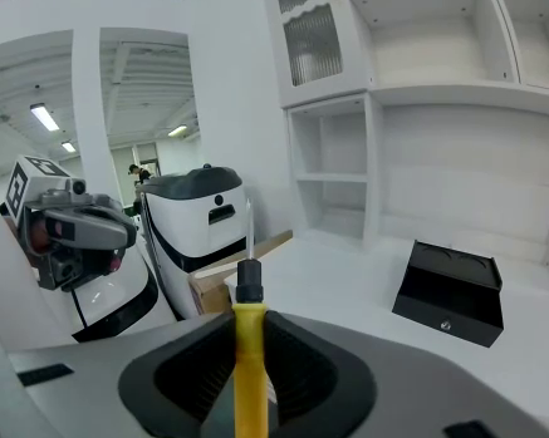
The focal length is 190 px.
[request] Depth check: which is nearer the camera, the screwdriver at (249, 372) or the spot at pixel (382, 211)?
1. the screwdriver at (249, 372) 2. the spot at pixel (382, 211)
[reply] 1
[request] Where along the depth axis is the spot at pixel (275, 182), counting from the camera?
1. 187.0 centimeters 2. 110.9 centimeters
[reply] 2
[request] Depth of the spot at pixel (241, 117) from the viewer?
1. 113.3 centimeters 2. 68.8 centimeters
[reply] 1
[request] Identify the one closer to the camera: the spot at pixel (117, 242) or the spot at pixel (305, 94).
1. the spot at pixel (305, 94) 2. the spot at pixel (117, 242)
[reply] 2
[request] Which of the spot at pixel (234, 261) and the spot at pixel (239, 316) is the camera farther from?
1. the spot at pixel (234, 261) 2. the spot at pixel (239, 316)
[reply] 1
